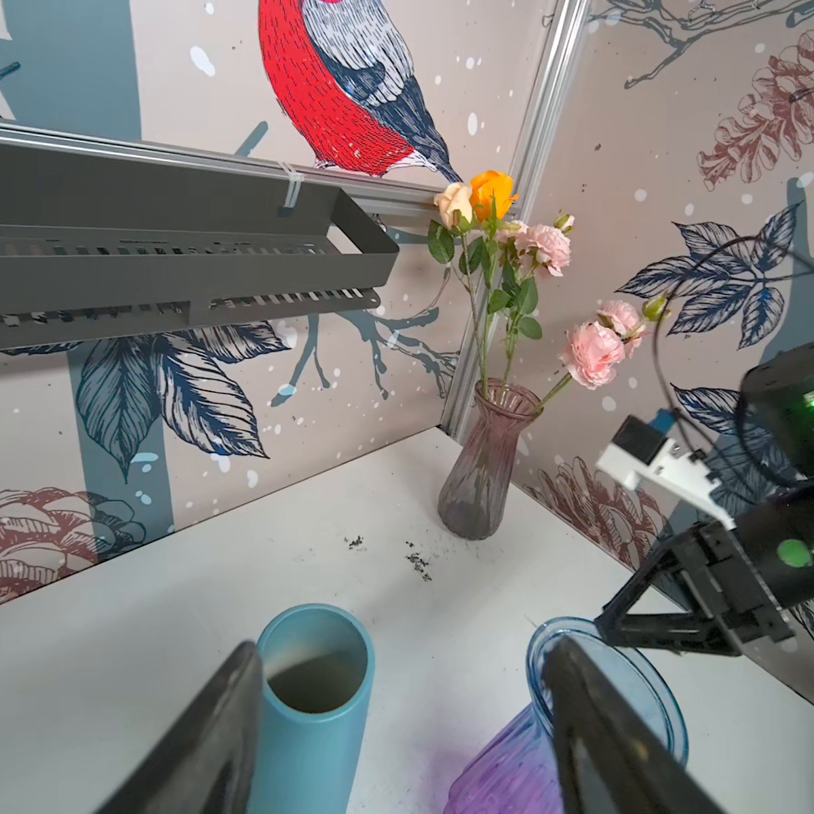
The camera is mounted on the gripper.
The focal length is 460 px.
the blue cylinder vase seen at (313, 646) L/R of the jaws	left
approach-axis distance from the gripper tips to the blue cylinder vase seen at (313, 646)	14 cm
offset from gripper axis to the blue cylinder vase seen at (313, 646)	6 cm left, 19 cm down
